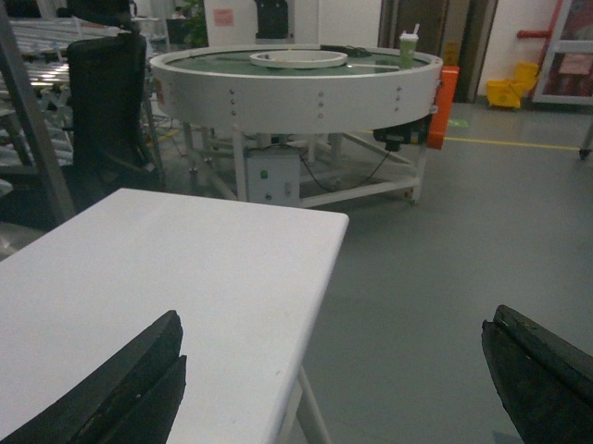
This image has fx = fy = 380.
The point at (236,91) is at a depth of 1589 millimetres.
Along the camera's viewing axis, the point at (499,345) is 97 millimetres out.
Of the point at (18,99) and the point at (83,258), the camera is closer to the point at (83,258).
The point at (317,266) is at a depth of 559 millimetres.
